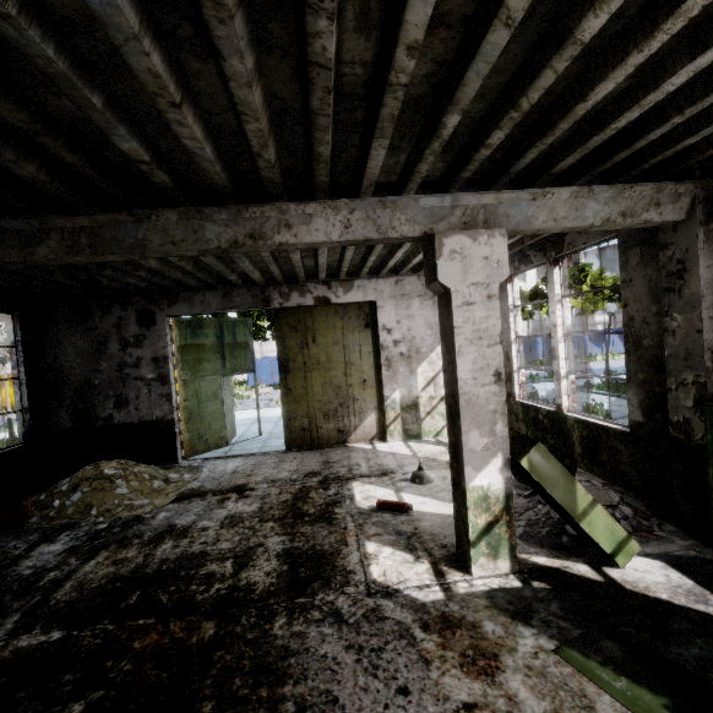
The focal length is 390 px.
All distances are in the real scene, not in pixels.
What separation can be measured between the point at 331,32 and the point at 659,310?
5690 millimetres

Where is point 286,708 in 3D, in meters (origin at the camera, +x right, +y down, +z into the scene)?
(-0.55, 2.73, 3.05)

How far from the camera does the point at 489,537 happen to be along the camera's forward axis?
14.8ft

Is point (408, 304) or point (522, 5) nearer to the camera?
point (522, 5)

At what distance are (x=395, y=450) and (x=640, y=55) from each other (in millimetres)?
8592

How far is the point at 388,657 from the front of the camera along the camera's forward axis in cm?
347

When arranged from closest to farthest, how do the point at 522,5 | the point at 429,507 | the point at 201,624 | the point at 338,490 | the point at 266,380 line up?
the point at 522,5 → the point at 201,624 → the point at 429,507 → the point at 338,490 → the point at 266,380

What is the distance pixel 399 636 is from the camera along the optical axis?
3705 millimetres

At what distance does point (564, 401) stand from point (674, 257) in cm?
373

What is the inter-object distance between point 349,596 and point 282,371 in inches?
277

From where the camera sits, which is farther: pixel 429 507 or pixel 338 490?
pixel 338 490

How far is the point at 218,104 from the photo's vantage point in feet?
9.72

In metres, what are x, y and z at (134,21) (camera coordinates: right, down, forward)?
(-1.16, -1.74, 2.01)

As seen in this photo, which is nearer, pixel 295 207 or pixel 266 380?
pixel 295 207

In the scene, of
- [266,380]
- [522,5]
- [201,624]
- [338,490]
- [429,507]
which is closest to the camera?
[522,5]

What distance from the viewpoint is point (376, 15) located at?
2272 millimetres

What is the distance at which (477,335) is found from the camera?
14.6 ft

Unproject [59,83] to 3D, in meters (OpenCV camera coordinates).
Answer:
(-1.82, -1.67, 2.37)

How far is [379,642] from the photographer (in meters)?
3.65

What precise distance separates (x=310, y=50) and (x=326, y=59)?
0.12 m

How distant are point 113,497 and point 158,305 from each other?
190 inches

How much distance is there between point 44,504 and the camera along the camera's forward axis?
7451mm

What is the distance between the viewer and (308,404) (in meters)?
10.8
